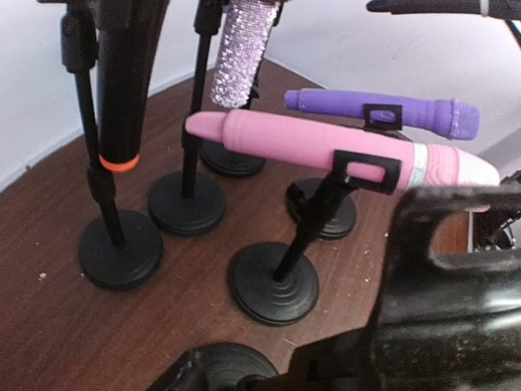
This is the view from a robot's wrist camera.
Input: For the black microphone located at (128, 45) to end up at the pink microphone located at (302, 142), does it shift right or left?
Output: right
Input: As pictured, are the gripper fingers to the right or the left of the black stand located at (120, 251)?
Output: right
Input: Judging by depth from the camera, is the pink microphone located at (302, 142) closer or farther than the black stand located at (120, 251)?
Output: closer
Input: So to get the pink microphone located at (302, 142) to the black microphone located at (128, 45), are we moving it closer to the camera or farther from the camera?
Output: closer
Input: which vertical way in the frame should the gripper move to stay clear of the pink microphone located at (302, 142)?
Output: down
